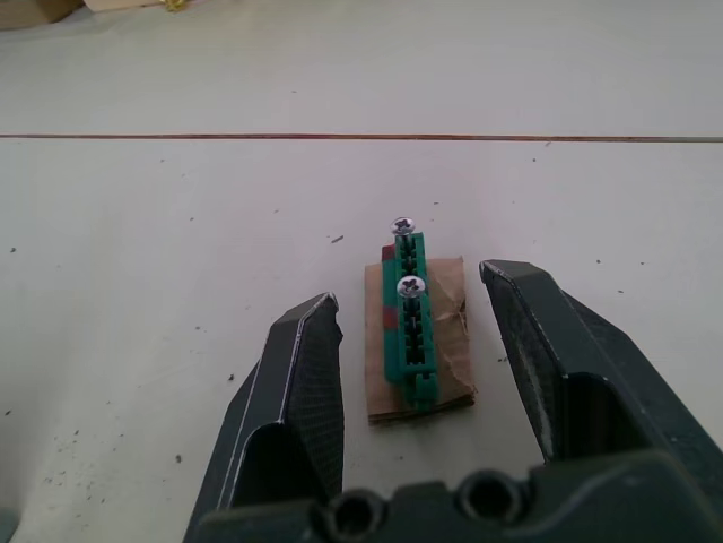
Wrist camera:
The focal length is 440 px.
Estimate how far from the lens the spot at pixel [482, 369] is.
The depth of the spot at pixel [482, 369] is 0.106 m.
Compute the depth of the spot at pixel [285, 287] in camera coordinates.
Along the camera's viewing axis, the spot at pixel [285, 287] is 0.132 m out.
What is the distance between the camera and the spot at pixel [651, 317]?
The spot at pixel [651, 317] appears at a camera distance of 0.110 m.
is the camera less than 0.3 m away from the spot at pixel [443, 215]
Yes
How far is the spot at pixel [164, 362] from where the picture was taken?
The estimated depth of the spot at pixel [164, 362] from the camera is 0.123 m.
Has the spot at pixel [96, 380] got more than 0.066 m of space between it and the camera?
Yes
I'm wondering how far the spot at pixel [482, 369] is from the spot at pixel [164, 362].
The distance from the spot at pixel [164, 362] to the spot at pixel [482, 369] is 0.086 m.
For this image, determine the depth of the spot at pixel [444, 350].
The distance between the lens and the spot at pixel [444, 350] is 0.107 m.
